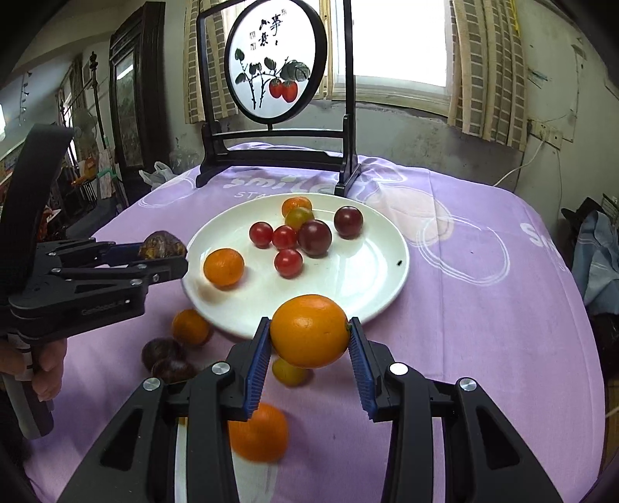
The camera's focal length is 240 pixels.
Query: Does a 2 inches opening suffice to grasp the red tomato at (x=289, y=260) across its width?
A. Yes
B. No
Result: A. Yes
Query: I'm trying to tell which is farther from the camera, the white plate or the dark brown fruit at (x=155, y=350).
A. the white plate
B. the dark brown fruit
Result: A. the white plate
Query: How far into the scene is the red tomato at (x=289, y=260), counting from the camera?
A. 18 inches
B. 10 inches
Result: B. 10 inches
